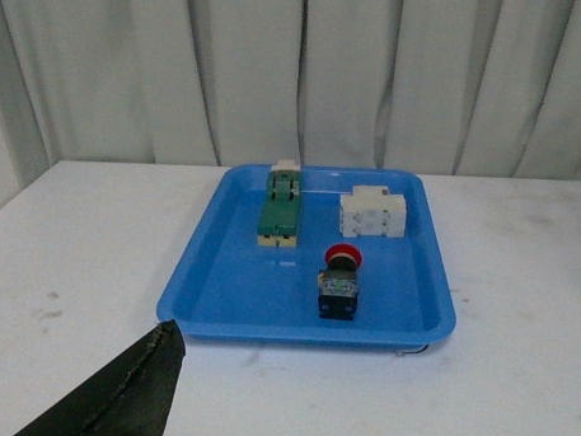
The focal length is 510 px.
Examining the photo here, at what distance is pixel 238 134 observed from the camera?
722 millimetres

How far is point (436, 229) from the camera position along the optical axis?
614 millimetres

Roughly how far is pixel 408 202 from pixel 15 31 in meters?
0.549

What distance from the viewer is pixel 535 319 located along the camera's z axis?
47.4cm

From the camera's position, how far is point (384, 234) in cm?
59.9

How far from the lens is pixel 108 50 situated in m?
0.678

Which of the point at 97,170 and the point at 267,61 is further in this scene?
the point at 97,170

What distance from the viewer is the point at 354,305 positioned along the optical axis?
465mm

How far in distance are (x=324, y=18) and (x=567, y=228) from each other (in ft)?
1.315

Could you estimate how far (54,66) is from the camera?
69.9 cm

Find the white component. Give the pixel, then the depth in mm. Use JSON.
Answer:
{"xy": [373, 214], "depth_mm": 587}

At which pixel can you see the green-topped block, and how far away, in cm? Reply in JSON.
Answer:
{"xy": [279, 205], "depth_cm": 60.4}

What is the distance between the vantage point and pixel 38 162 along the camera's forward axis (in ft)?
2.490

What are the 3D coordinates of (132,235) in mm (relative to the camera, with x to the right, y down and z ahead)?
(-183, 21, 610)

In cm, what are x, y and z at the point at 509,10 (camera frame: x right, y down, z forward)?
(26.1, -24.7, 58.3)

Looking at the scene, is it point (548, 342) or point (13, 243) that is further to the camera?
point (13, 243)

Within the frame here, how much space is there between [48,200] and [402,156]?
476 millimetres

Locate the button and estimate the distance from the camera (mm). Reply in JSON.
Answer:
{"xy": [340, 279], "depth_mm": 474}

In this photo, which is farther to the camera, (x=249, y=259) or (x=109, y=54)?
(x=109, y=54)

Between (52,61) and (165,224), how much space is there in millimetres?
277
